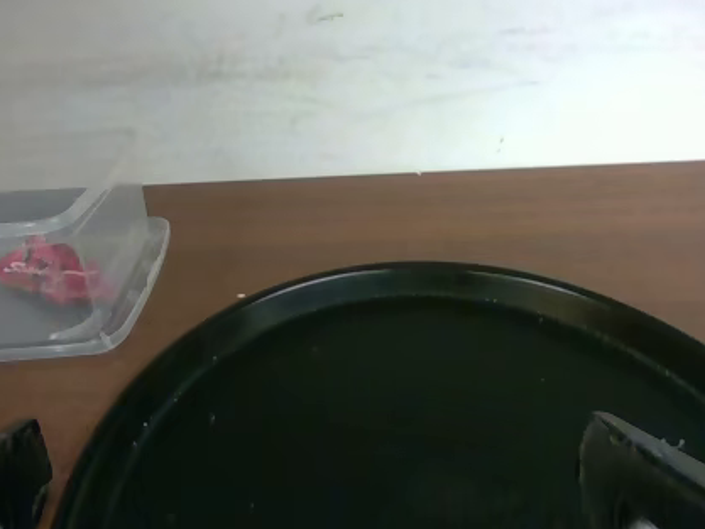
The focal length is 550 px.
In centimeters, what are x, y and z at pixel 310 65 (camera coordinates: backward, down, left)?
(-56.3, -20.7, 4.5)

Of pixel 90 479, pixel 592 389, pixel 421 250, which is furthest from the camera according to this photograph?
pixel 421 250

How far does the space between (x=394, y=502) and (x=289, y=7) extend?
460 millimetres

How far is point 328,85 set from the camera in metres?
0.575

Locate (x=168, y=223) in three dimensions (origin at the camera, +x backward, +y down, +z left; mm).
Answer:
(-511, -39, 176)

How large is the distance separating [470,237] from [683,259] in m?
0.167

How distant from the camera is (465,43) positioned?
0.553 m

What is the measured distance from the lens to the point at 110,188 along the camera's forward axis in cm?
38.4

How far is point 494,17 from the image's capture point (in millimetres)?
540

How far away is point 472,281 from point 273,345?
15.4 cm

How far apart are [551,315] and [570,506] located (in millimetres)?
149

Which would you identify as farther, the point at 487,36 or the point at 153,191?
the point at 153,191

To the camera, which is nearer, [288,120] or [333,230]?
[333,230]

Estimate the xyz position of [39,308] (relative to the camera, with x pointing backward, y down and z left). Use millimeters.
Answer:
(-388, 32, 230)

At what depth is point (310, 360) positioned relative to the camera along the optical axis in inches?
14.12

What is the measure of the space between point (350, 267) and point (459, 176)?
9.72 inches

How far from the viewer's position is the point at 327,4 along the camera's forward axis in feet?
1.744

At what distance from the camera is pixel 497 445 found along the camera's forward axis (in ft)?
0.976

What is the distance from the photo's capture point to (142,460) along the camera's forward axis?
0.963 ft

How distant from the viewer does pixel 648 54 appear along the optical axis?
56.0cm

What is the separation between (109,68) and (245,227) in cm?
23.3

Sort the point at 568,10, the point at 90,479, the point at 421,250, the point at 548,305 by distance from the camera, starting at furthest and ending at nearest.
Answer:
the point at 568,10 → the point at 421,250 → the point at 548,305 → the point at 90,479

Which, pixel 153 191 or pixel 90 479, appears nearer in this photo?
pixel 90 479
